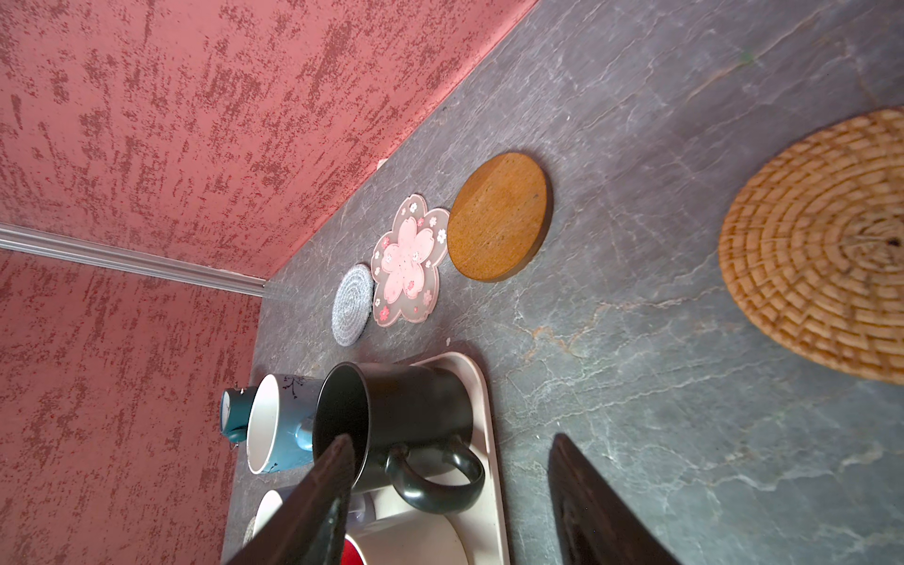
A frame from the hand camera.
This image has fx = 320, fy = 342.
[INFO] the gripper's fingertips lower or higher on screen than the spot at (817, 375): lower
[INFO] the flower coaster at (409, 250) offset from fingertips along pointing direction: 11.3 inches
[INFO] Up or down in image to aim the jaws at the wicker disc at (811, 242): up
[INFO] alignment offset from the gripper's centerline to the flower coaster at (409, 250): left 1.8 inches, down 2.1 inches
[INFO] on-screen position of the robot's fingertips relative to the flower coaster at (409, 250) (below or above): below
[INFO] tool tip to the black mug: 4.9 inches
